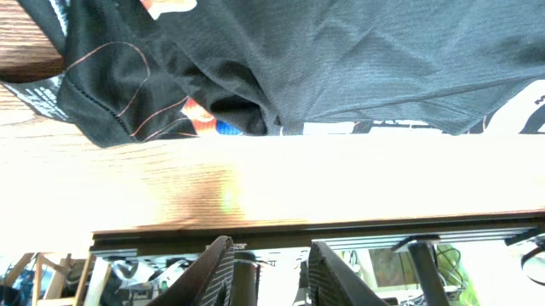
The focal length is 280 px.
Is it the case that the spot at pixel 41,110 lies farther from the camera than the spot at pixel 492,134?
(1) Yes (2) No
(2) No
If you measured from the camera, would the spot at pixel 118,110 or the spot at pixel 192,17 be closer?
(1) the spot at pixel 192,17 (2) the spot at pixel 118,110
(1) the spot at pixel 192,17
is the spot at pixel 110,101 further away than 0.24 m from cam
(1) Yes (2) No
(2) No
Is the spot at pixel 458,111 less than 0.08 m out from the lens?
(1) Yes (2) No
(2) No
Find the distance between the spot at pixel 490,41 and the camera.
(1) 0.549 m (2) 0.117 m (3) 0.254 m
(2) 0.117 m
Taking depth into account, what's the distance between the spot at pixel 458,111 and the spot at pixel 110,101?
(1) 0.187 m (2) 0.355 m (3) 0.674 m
(1) 0.187 m
